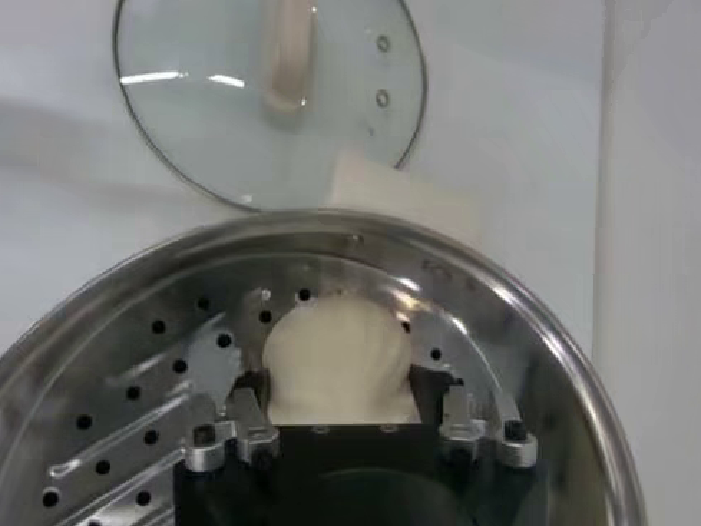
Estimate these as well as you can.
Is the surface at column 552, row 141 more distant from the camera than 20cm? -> yes
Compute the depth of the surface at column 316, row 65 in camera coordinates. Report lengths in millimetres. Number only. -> 413
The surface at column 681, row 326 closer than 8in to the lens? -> no
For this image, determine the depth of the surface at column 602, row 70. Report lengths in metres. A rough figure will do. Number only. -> 0.51
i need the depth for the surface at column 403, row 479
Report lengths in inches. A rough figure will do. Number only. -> 5
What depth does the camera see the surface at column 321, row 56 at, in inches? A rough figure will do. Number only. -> 16
